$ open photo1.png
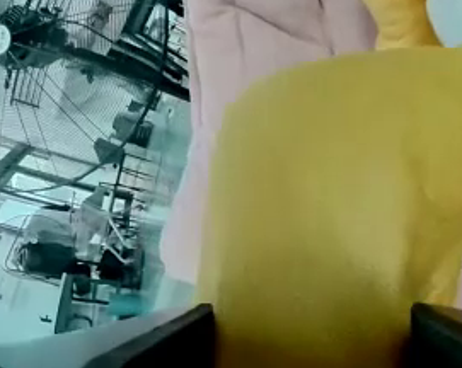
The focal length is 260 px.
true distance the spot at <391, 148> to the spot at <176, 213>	341 mm
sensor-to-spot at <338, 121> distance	85 mm
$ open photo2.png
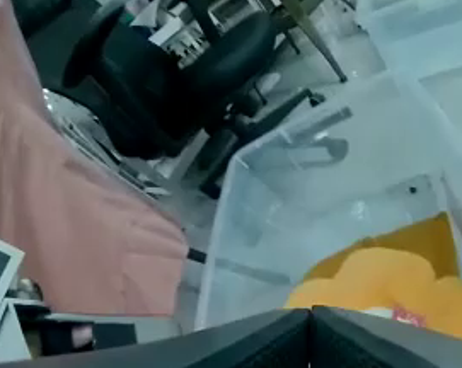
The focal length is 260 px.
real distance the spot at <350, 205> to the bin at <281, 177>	193 mm
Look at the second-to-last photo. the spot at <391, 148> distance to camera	75 mm
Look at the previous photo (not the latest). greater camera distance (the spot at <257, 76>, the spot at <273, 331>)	the spot at <257, 76>
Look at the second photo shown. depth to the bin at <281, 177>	619 mm
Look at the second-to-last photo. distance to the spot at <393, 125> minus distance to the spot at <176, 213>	-307 mm
